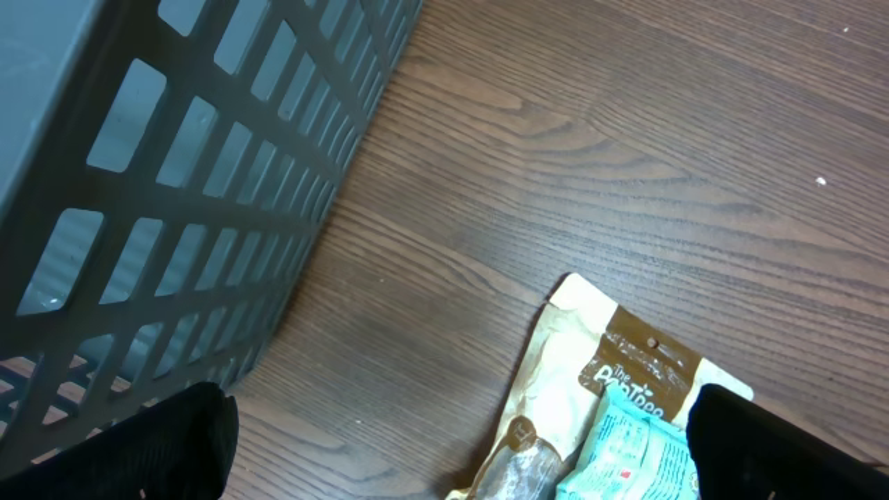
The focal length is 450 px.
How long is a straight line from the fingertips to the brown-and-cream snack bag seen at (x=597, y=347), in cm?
About 24.0 cm.
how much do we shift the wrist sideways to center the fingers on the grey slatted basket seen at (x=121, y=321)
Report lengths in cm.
10.1 cm left, more or less.
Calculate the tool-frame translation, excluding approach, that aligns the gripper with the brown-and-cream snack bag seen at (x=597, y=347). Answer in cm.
Shift 10.4 cm right and 12.3 cm down.
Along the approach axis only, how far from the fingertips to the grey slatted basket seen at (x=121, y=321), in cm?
Roughly 4.5 cm.
